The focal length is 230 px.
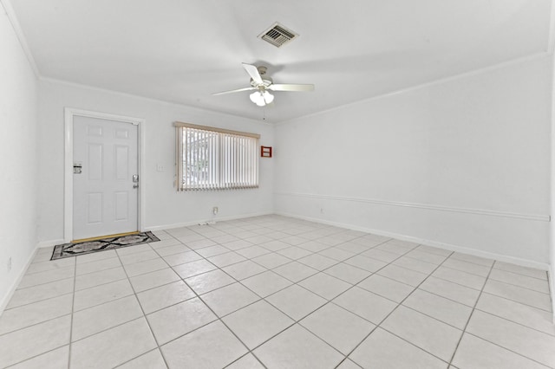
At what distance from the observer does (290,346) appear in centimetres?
154

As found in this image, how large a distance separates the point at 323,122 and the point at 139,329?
15.7ft

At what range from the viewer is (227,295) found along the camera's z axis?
2176 millimetres

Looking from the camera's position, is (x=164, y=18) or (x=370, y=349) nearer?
(x=370, y=349)

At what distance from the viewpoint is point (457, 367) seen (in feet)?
4.57

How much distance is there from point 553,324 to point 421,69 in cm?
299

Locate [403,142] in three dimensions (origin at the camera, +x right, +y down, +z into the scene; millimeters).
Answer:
(2155, -718, 3992)

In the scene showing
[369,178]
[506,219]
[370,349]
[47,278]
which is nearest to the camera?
[370,349]

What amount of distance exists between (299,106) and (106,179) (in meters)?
3.88

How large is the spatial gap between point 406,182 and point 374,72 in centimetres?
188

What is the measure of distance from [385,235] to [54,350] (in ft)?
14.3

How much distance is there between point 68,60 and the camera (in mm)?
2986

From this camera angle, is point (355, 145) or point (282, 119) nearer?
point (355, 145)

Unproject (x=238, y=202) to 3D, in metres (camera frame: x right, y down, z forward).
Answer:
(-0.97, 0.45, 5.87)

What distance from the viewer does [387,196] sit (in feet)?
13.9

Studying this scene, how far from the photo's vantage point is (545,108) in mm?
2781

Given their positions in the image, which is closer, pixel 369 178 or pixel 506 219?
pixel 506 219

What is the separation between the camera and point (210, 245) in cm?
368

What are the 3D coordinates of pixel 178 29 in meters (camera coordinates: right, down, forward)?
(-0.99, -1.56, 2.34)

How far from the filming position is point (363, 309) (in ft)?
6.48

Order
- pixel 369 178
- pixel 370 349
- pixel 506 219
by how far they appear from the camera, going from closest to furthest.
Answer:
1. pixel 370 349
2. pixel 506 219
3. pixel 369 178

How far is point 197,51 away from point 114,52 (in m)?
1.00

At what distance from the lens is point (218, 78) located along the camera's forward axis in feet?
11.4
